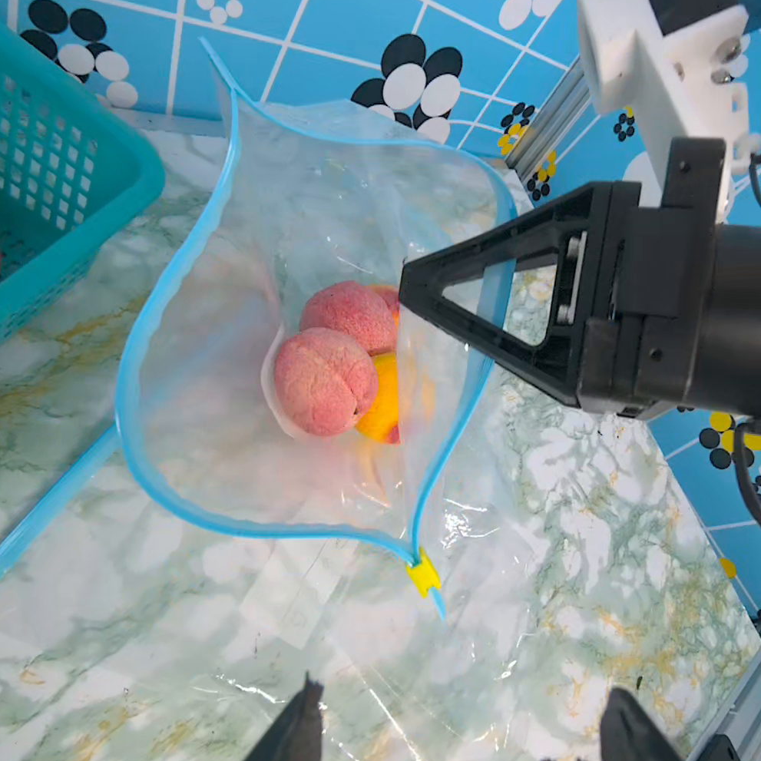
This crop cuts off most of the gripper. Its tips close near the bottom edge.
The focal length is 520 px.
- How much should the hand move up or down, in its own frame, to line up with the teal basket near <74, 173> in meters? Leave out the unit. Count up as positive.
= 0.073
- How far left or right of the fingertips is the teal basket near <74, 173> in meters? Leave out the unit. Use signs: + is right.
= -0.256
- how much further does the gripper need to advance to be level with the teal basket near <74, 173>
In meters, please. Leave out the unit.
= 0.319
